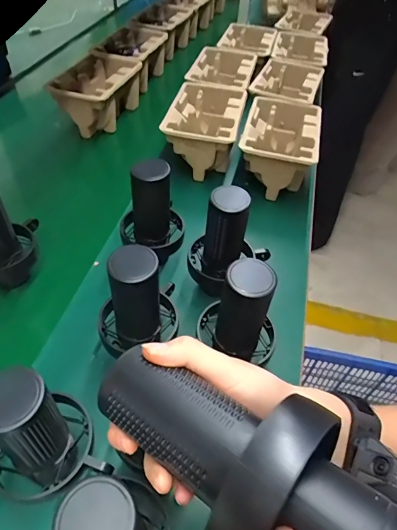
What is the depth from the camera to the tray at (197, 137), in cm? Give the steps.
Opposite edges: (221, 85), (196, 181)
Physical span across the view ≈ 21.5 cm
Apparent span = √((221 − 196)² + (181 − 85)²) = 99 px
Focal length ≈ 380 px
Depth = focal length × physical span ÷ apparent span = 380 × 21.5 ÷ 99 = 82.5 cm
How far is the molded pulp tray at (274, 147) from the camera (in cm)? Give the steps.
Opposite edges: (274, 97), (274, 200)
Physical span across the view ≈ 21.4 cm
Apparent span = 200 − 97 = 103 px
Depth = focal length × physical span ÷ apparent span = 380 × 21.4 ÷ 103 = 79.0 cm
